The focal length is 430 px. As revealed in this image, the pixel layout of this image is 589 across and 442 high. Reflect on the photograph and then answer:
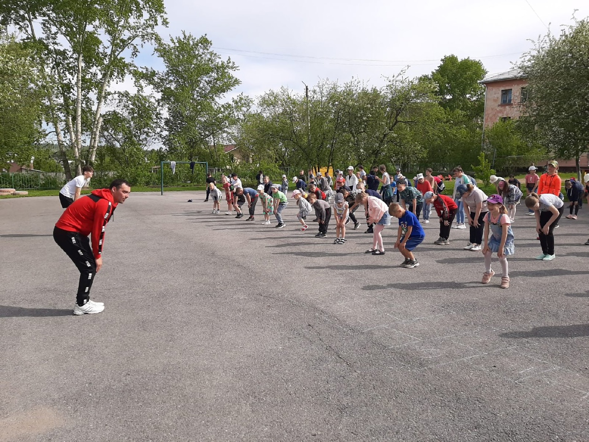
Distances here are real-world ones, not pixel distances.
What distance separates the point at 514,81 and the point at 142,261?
46930 mm

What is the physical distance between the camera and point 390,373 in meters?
3.86

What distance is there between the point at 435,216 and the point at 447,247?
662cm

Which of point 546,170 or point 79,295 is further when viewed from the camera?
point 546,170

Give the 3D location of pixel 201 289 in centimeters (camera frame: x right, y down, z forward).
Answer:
(-143, 105, 657)

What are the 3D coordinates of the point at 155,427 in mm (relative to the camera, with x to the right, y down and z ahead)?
(-1004, 1491, 3105)

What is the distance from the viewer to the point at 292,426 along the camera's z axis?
311 cm

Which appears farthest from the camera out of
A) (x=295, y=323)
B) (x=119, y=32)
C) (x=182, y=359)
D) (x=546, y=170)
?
(x=119, y=32)

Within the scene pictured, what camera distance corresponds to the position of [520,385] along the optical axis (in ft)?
12.0

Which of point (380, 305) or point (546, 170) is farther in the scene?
point (546, 170)

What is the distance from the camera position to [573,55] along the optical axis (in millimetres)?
21547

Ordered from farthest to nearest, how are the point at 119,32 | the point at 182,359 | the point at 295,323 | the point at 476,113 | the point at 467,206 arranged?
1. the point at 476,113
2. the point at 119,32
3. the point at 467,206
4. the point at 295,323
5. the point at 182,359

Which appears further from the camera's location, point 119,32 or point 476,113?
point 476,113

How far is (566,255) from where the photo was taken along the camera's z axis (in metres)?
8.83

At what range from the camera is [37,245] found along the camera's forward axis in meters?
10.6

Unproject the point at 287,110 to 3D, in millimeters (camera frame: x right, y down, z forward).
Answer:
(-617, -9539, 37125)

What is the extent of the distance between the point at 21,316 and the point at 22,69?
19087 millimetres

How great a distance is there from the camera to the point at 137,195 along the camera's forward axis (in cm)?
2981

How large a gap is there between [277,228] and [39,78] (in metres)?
20.8

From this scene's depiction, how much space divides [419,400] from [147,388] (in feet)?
7.43

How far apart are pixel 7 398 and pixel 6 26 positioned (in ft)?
123

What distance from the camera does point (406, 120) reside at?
3566cm

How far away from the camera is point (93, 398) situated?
349 cm
